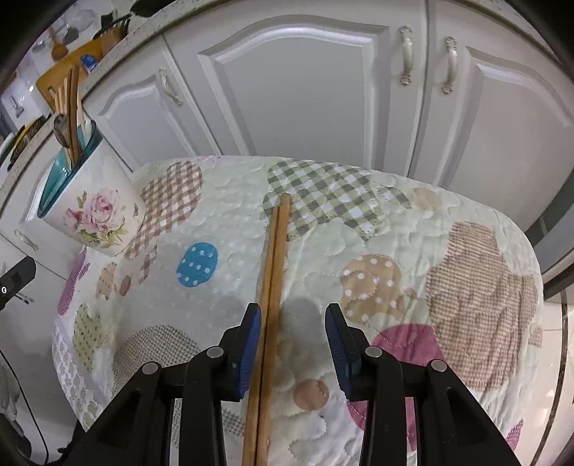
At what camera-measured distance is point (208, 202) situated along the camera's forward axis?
207 millimetres

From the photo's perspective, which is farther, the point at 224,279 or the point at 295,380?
the point at 224,279

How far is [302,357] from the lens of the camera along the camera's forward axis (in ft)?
0.415

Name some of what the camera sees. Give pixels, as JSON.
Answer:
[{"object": "holder", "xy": [93, 212]}]

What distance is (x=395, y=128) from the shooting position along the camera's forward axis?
32.0 cm

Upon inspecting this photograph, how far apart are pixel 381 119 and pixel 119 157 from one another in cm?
82.7

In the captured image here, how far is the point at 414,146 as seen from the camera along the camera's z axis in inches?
13.26

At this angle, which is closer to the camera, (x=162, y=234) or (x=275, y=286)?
(x=275, y=286)

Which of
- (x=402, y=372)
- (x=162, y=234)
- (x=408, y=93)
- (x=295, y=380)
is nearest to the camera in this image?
(x=402, y=372)

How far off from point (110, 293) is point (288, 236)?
0.207 m

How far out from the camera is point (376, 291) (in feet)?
0.446

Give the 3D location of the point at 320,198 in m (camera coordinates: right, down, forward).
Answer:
(0.026, -0.046, 0.177)

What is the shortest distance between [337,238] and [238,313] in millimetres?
89

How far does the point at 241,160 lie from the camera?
22.6 centimetres

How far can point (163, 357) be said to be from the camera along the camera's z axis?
0.463 ft

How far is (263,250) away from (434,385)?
5.58 inches

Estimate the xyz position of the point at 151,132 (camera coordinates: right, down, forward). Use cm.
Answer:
(-37.9, -33.6, 45.5)

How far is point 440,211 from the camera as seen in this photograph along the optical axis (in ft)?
0.489
